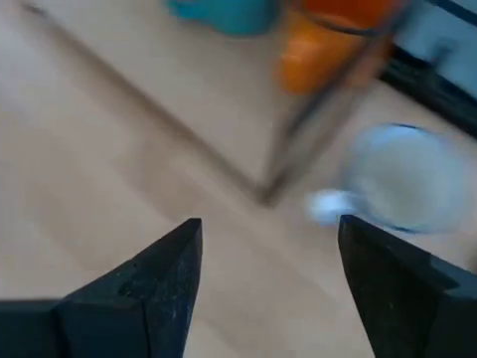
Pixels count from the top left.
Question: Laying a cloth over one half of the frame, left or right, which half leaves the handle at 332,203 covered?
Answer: right

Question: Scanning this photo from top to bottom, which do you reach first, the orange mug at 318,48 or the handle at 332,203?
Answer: the orange mug

